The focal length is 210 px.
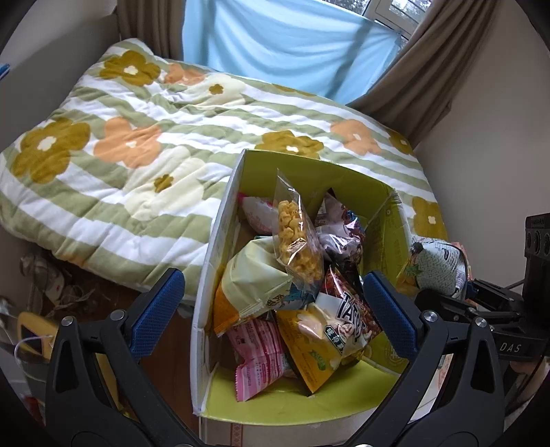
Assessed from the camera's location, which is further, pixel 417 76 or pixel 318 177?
pixel 417 76

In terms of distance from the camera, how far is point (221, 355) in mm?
222

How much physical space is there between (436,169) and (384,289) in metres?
1.400

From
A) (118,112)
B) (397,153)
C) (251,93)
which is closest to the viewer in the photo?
(118,112)

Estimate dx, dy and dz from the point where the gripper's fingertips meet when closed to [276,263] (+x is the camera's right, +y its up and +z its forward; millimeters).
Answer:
(2, -16, 68)

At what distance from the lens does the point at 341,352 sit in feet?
0.578

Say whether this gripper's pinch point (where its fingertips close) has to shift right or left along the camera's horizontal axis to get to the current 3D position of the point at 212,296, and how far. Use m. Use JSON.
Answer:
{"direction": "left", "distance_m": 0.060}

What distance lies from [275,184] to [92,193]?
1.734 ft

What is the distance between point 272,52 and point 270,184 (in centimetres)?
121.0

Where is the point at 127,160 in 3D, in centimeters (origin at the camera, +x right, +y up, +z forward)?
(-45.1, 15.4, 52.5)

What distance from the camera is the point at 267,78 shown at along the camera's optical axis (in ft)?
3.963

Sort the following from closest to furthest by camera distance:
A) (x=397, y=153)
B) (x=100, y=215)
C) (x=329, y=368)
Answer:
(x=329, y=368), (x=100, y=215), (x=397, y=153)

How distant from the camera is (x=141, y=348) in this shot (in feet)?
0.185

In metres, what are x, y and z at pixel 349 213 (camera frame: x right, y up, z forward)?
(0.111, -0.003, 0.302)

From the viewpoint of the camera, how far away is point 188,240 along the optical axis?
1.503 ft

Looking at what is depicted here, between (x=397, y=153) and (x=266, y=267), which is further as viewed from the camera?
(x=397, y=153)

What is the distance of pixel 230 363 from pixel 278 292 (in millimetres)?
143

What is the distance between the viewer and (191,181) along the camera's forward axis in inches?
22.32

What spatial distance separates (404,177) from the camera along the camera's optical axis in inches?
35.25

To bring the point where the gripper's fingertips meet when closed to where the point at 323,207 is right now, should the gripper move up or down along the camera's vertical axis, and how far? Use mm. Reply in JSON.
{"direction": "up", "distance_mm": 40}

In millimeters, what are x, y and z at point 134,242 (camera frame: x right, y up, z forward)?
(-337, -77, 426)

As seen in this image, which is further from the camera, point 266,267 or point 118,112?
point 118,112

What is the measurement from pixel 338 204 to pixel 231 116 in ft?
2.148

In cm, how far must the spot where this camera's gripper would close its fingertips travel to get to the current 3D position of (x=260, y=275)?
6.0

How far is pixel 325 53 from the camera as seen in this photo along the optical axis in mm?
1033

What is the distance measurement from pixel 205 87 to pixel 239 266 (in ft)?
2.901

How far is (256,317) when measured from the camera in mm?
205
